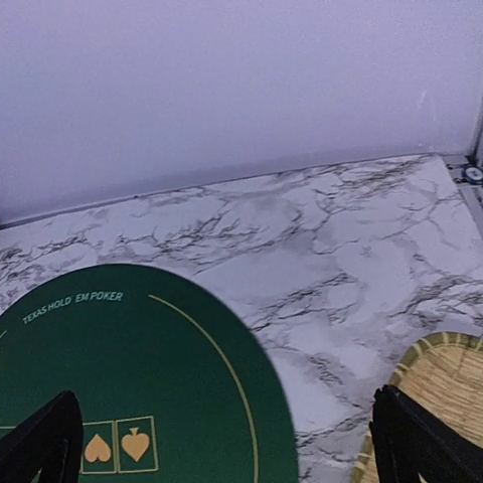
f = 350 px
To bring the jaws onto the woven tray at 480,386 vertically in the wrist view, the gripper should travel 130 millimeters down.
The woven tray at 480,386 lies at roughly 230 millimeters from the camera.
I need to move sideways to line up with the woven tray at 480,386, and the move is 225 millimeters right.
